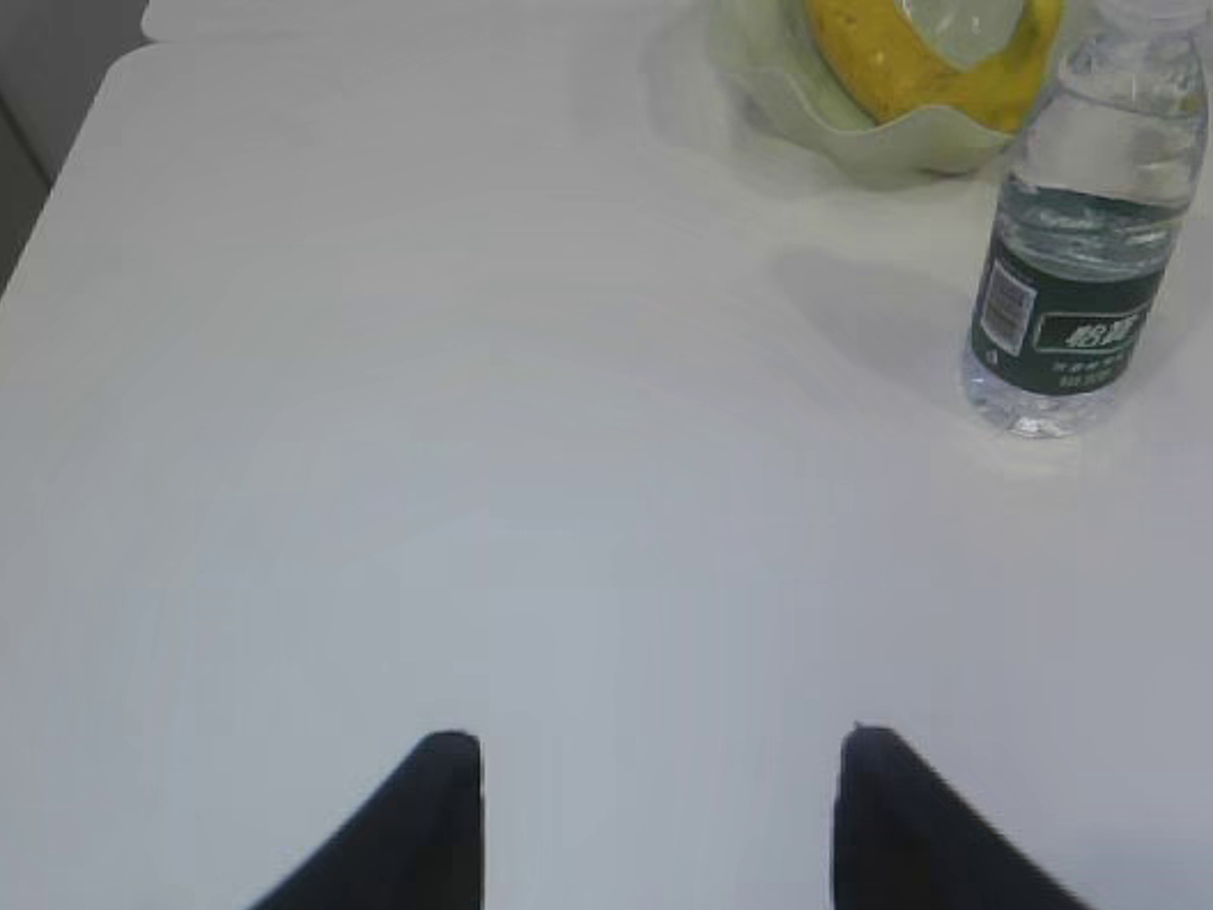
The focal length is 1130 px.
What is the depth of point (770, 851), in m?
0.342
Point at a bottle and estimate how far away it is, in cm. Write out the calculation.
Position in the image: (1108, 155)
Opposite edges: (1007, 179), (1175, 241)
Size in pixels = sqrt((1175 - 1007)**2 + (241 - 179)**2) = 179 px
Real size ~ 5.6 cm
Distance = focal length * real size / size in pixels = 1130 * 5.6 / 179 = 35.4 cm
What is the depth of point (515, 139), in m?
0.576
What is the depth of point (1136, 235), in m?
0.356
